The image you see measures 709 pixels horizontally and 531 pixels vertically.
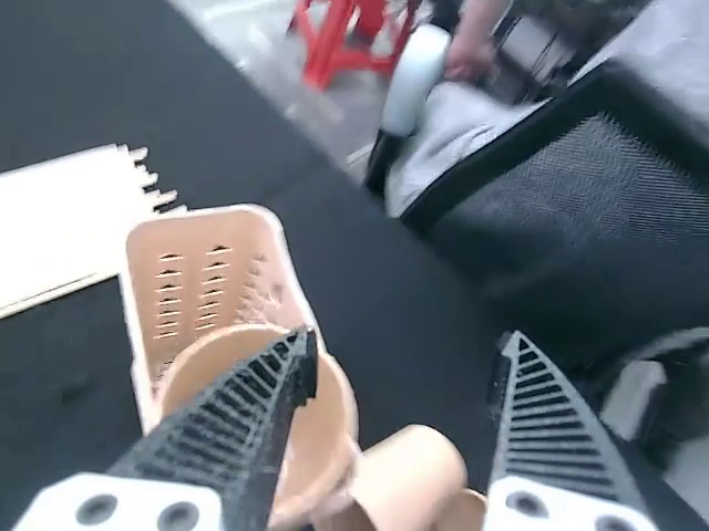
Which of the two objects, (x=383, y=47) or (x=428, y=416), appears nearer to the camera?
(x=428, y=416)

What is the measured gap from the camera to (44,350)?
0.341 m

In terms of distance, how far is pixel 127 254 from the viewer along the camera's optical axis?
0.232m

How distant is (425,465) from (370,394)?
79 millimetres

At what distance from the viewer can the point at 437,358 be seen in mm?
422

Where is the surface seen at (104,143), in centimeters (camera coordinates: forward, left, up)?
(43.7, 21.1, 10.0)

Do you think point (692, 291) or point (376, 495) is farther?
point (692, 291)

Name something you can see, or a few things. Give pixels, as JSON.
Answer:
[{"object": "black mesh chair", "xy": [598, 188]}, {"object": "red stool", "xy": [346, 38]}]

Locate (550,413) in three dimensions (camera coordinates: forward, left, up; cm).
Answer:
(9.8, -3.9, -3.0)

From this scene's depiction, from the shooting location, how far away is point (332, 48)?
148.9 centimetres

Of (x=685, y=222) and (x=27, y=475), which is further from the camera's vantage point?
(x=685, y=222)

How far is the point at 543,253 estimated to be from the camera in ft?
1.861

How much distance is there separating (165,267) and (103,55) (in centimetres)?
33.0

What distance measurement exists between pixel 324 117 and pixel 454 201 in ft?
3.358

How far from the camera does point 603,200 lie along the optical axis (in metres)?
0.469

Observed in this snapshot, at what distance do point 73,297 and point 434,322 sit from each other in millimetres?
285

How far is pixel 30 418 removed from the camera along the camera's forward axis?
0.318 meters

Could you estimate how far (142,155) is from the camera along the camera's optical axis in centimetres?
44.1
